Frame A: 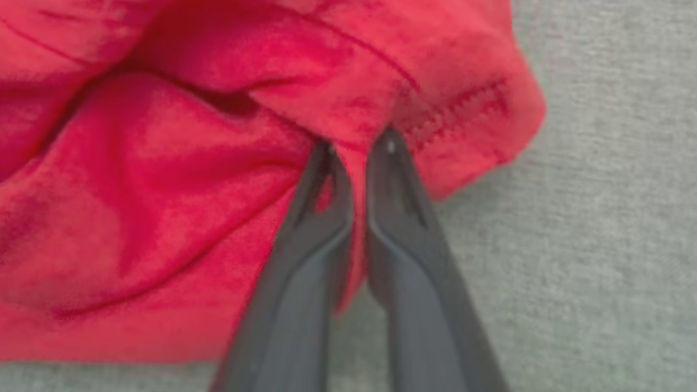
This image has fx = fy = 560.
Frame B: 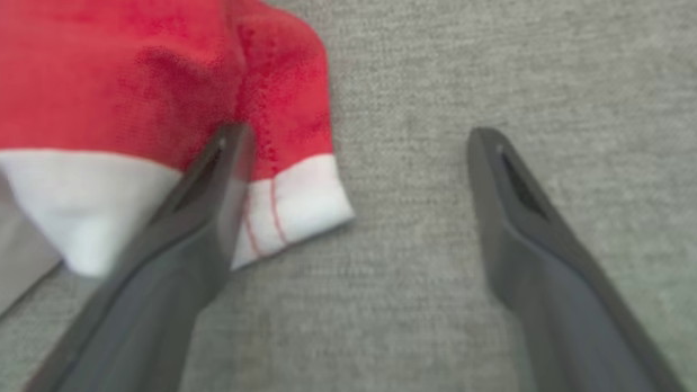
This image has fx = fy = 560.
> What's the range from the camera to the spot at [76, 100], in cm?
7.7 cm
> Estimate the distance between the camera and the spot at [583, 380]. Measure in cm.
6.6 cm
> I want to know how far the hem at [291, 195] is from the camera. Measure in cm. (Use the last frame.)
9.9 cm
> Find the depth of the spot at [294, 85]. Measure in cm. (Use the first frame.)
9.9 cm
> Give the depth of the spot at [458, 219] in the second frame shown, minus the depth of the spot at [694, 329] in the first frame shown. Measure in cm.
-2.7 cm
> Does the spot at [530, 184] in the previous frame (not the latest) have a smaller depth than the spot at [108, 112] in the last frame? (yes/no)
no
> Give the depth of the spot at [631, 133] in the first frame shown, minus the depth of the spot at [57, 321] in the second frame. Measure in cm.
3.6 cm
